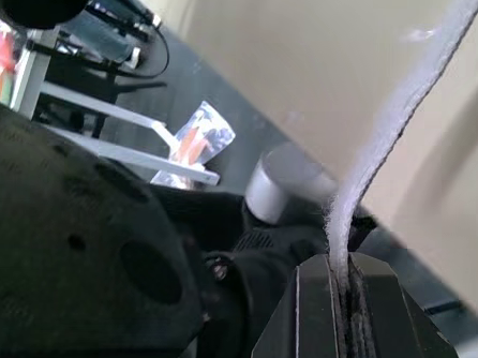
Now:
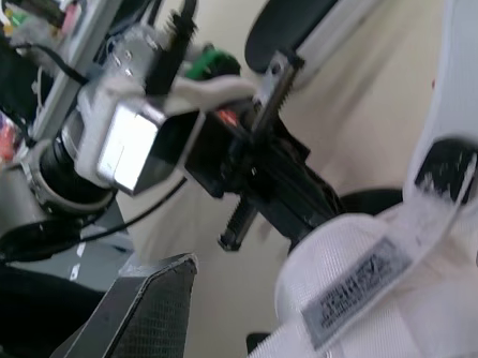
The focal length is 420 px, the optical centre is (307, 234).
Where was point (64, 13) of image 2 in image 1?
out of view
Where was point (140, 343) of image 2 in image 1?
on the gripper
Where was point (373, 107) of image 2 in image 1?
out of view
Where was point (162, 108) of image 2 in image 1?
out of view
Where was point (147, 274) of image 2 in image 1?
on the gripper
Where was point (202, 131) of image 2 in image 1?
out of view
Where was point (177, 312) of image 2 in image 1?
on the gripper
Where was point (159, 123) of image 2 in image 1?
out of view
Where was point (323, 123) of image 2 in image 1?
out of view
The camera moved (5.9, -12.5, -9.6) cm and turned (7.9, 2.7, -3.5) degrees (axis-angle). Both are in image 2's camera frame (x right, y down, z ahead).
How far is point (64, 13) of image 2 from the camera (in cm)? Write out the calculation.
In image 1: out of view, so can't triangulate
Depth by eye ≈ 136.4 cm
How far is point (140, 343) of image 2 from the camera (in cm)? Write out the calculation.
In image 1: it moves with the camera, so can't triangulate
Depth by eye ≈ 7.1 cm
